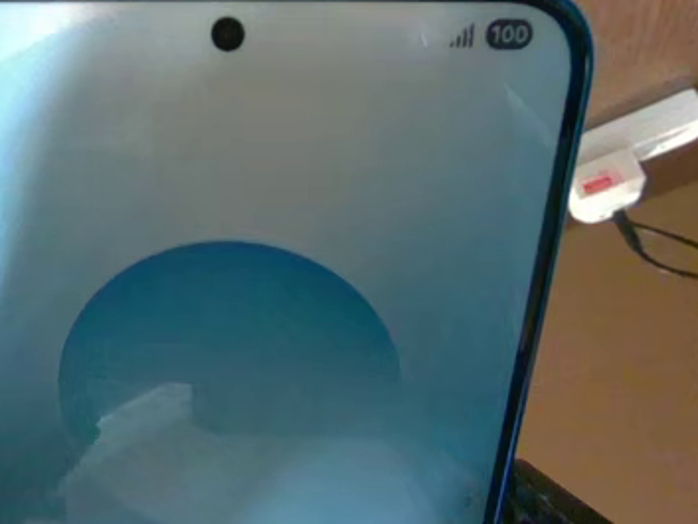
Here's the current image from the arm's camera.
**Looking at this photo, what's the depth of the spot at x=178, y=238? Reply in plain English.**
Along the camera's viewing axis, the spot at x=178, y=238 is 73 millimeters out.

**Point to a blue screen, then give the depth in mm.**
x=234, y=303, 78 millimeters

